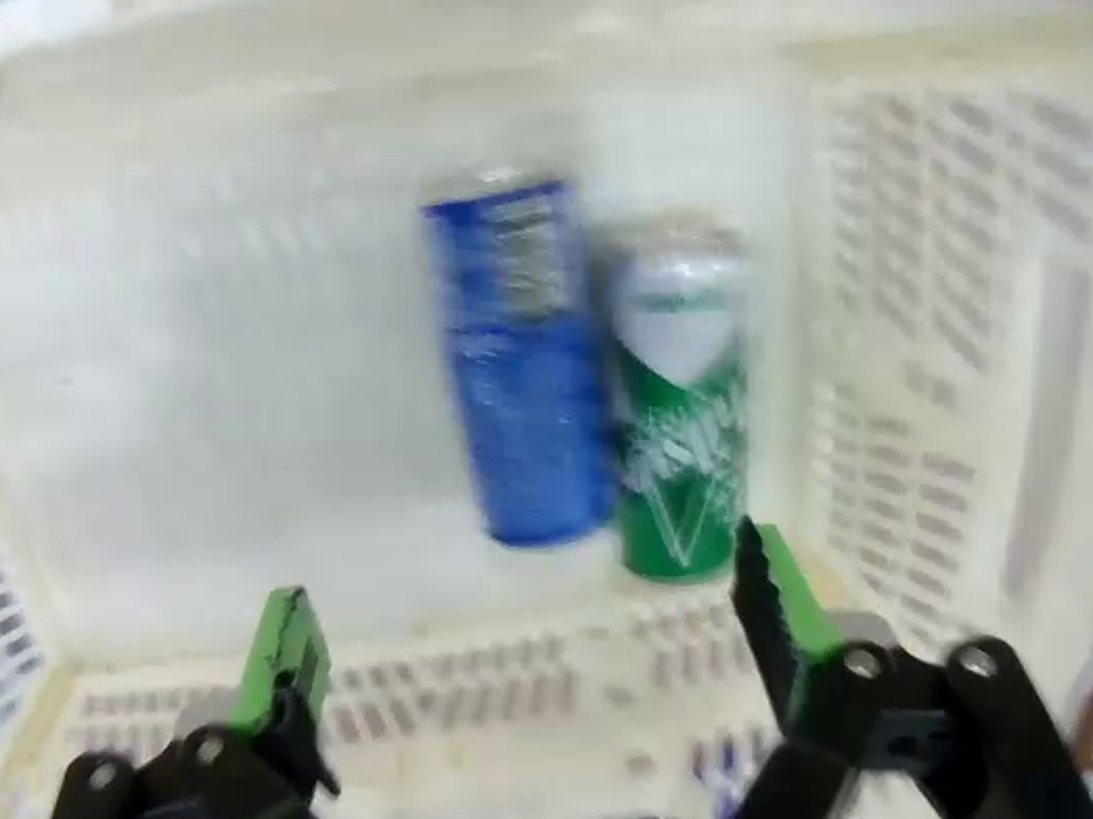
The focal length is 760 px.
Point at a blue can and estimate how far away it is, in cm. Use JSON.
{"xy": [518, 373], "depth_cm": 24.9}
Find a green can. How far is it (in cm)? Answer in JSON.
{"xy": [681, 426], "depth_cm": 25.8}
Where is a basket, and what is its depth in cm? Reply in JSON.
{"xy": [122, 355], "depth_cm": 28.1}
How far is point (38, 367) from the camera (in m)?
0.279
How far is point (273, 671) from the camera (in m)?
0.112
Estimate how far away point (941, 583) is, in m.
0.219
